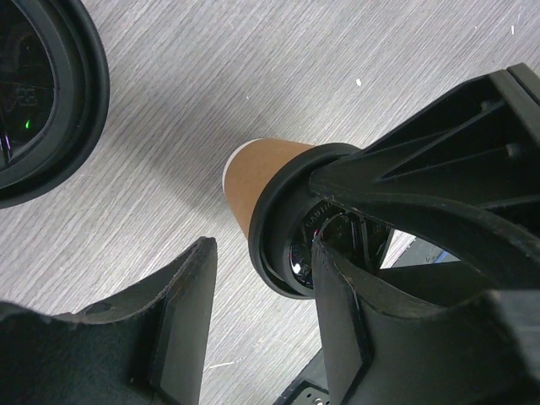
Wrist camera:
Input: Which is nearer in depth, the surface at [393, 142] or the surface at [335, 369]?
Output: the surface at [335, 369]
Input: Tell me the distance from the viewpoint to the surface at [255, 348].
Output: approximately 32.5 centimetres
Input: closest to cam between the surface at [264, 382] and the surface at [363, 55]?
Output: the surface at [363, 55]
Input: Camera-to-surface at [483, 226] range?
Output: approximately 7.1 centimetres
